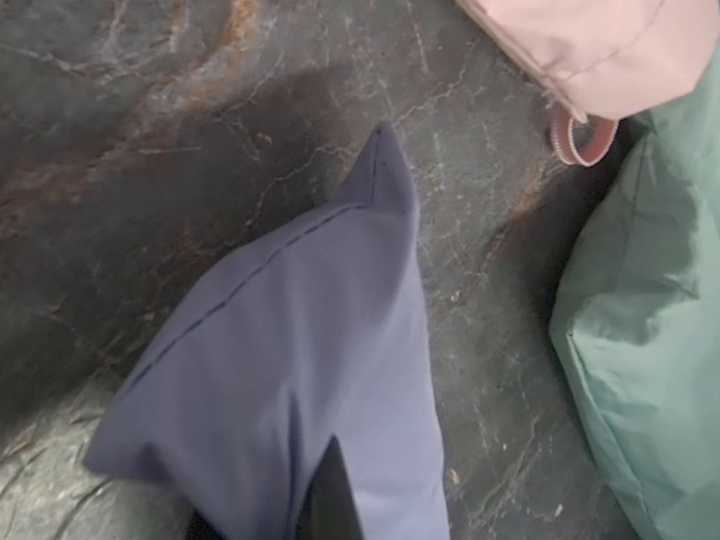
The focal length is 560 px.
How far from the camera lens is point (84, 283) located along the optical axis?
0.336 feet

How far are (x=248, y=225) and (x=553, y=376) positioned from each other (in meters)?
0.138

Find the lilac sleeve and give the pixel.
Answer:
(280, 340)

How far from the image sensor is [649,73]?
0.147 m

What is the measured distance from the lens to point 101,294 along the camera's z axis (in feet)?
0.345

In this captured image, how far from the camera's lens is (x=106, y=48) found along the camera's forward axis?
9.4 cm

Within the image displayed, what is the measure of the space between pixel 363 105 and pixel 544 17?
4.4 cm

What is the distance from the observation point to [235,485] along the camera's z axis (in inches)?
3.13

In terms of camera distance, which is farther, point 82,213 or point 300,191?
point 300,191

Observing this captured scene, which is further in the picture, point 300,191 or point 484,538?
point 484,538

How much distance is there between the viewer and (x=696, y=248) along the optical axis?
0.623 ft

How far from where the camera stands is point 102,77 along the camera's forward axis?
3.73 inches

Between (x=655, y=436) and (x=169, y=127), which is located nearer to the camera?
(x=169, y=127)

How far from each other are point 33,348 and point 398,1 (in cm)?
11.2

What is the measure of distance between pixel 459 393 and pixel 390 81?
9.3 cm

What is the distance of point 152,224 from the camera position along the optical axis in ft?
0.354

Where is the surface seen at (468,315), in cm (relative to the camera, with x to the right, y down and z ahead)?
(3.0, 1.1, 18.2)

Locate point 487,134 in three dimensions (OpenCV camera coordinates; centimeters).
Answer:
(3.6, -3.9, 17.1)
